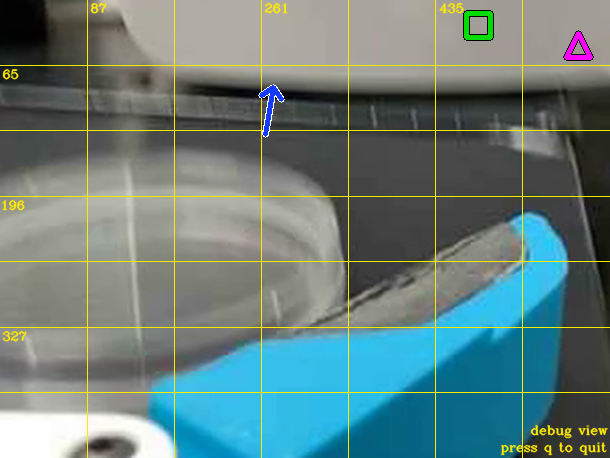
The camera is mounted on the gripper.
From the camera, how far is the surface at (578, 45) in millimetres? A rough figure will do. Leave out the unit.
344
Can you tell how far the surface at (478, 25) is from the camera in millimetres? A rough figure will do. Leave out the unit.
337
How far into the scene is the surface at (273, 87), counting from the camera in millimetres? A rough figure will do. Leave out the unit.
350
